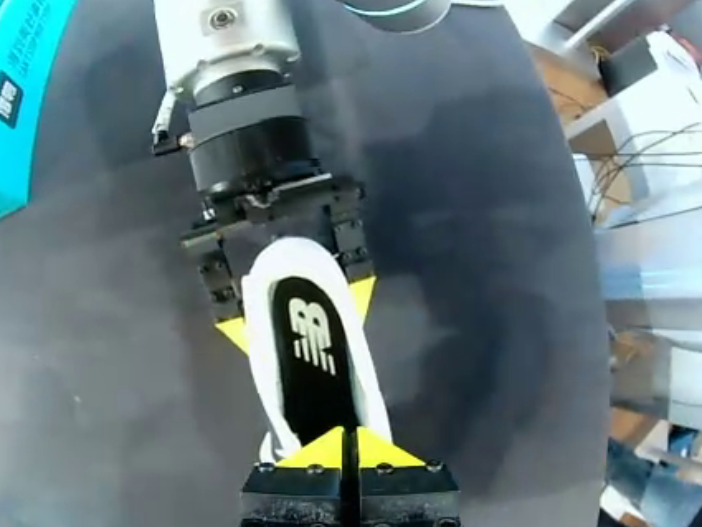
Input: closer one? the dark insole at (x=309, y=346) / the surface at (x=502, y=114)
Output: dark insole at (x=309, y=346)
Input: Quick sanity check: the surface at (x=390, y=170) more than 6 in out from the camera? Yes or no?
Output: Yes
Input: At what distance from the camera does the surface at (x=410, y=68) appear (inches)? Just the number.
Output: 13.5
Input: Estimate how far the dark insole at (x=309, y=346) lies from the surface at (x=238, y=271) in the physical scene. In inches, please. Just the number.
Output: 3.6
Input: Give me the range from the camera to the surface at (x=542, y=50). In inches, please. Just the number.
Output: 51.9
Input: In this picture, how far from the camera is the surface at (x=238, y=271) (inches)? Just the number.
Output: 11.4
